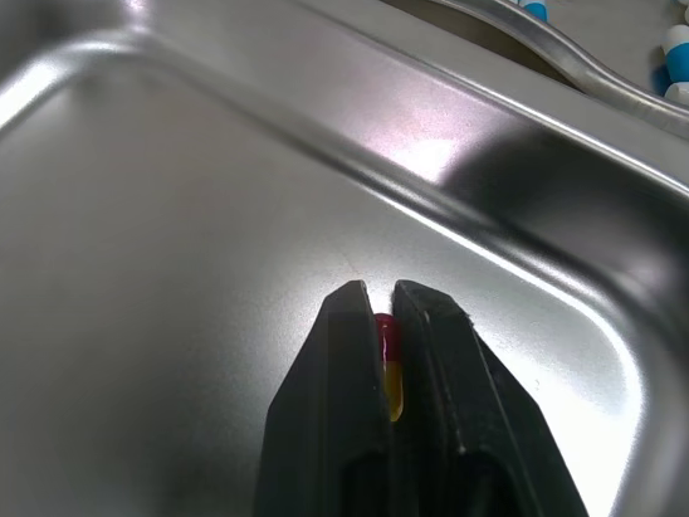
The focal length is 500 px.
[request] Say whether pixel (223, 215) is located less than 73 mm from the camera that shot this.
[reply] nope
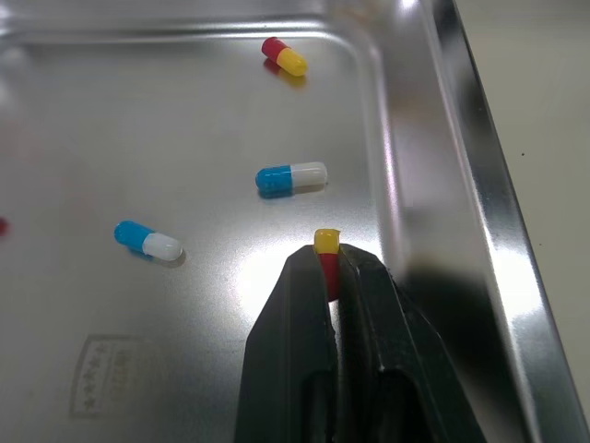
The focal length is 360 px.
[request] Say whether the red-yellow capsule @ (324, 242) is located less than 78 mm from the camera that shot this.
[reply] nope
